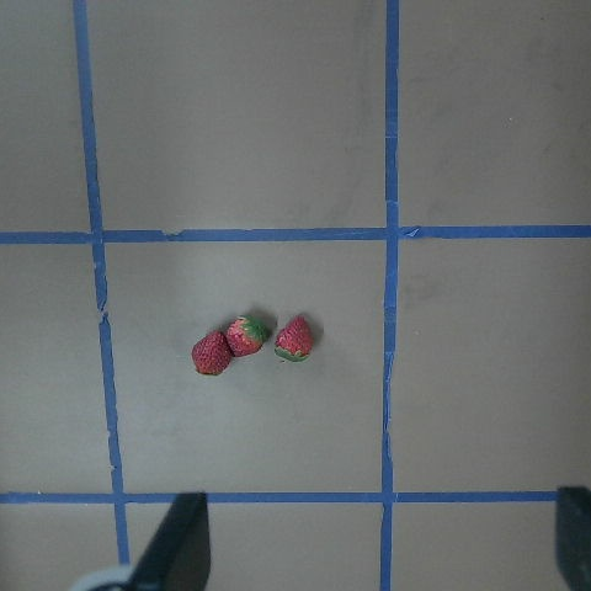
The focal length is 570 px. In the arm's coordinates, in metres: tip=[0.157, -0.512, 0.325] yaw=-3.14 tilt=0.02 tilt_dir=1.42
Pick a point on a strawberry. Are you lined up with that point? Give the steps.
Strawberry: pixel (293, 341)
Where the gripper would land: (355, 316)
Error right in the picture ≈ -0.050 m
Error up in the picture ≈ -0.015 m
Picture right, in the arm's axes = (cos(yaw), sin(yaw)) = (cos(-3.14), sin(-3.14)) = (-1.000, -0.002)
Picture up, in the arm's axes = (-sin(yaw), cos(yaw)) = (0.002, -1.000)
Move = error right · picture right + error up · picture up = -0.050 · (-1.000, -0.002) + (-0.015) · (0.002, -1.000) = (0.050, 0.015) m
New position = tip + move = (0.157, -0.512) + (0.050, 0.015) = (0.207, -0.497) m
Length of the move = √(0.050² + 0.015²) = 0.052 m
Lined up (within 0.02 m)? 0.052 ≥ 0.02, so no
